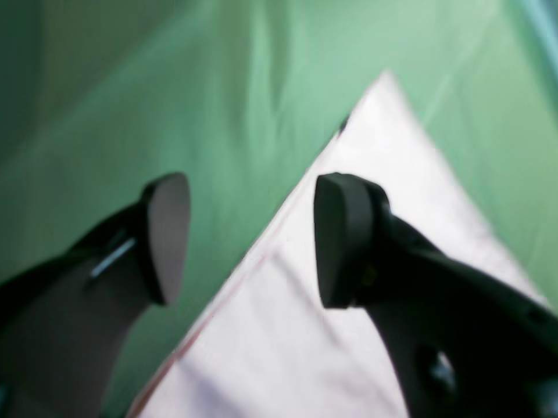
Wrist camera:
Q: If I'm looking through this camera, how far away is the t-shirt located at (x=412, y=183)? I need it in centimeters. Just the number.
A: 34.4
Q: Estimate depth: the green table cloth located at (x=110, y=87). I need it in centimeters. Just the number.
A: 21.1
Q: How much distance lies between the t-shirt located at (x=412, y=183) and the spot at (x=59, y=89), point to point? I need it in centimeters. Just the number.
A: 32.4
Q: How far off is the spot at (x=61, y=352) from whoever took this picture? I need it in centimeters. Just the number.
A: 5.7
Q: The spot at (x=59, y=89) vs the spot at (x=265, y=341): is the first one farther from the camera? (Y/N)
A: N
Q: How far off is the spot at (x=278, y=326) from the spot at (x=116, y=92)? I need it in centimeters. Just the number.
A: 21.3
Q: I need to know which of the spot at (x=278, y=326) and the spot at (x=116, y=92) is farther from the camera.
A: spot at (x=278, y=326)
